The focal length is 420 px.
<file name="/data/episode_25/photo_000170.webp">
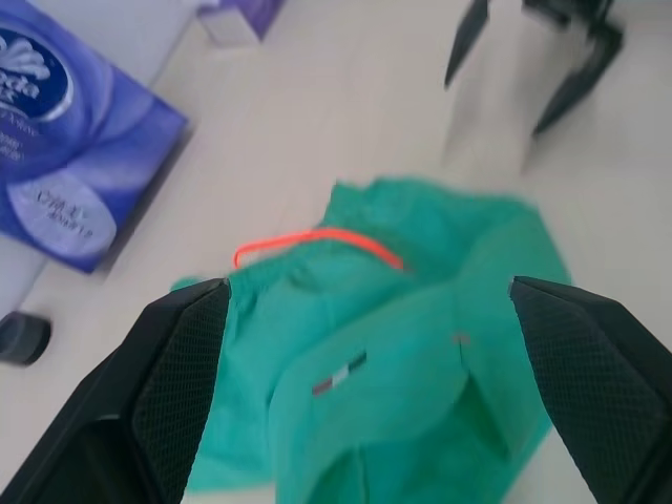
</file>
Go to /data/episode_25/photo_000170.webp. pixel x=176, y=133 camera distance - 52.7cm
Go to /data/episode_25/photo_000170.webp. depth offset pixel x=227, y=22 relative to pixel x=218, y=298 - 46.7cm
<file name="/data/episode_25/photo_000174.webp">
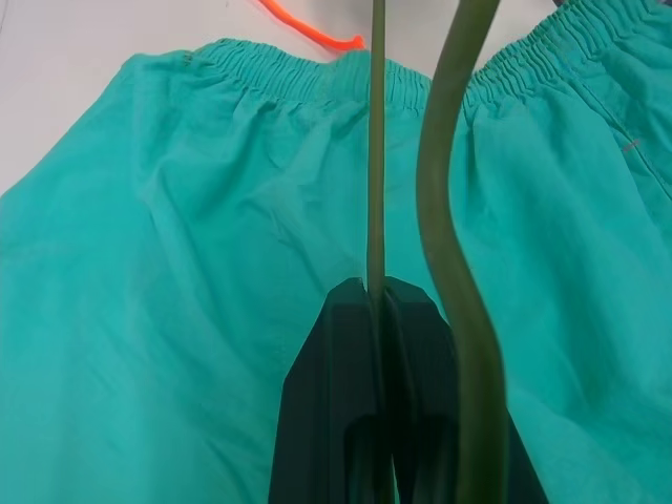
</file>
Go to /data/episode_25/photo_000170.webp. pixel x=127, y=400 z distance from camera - 5.8cm
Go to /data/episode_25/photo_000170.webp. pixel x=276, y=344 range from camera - 28.5cm
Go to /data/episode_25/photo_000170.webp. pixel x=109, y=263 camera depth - 50.8cm
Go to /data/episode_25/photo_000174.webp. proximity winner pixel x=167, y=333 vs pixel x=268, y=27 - pixel x=167, y=333
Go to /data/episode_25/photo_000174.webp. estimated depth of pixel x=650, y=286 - 14.9cm
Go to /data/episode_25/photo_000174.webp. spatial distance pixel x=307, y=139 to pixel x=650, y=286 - 14.9cm
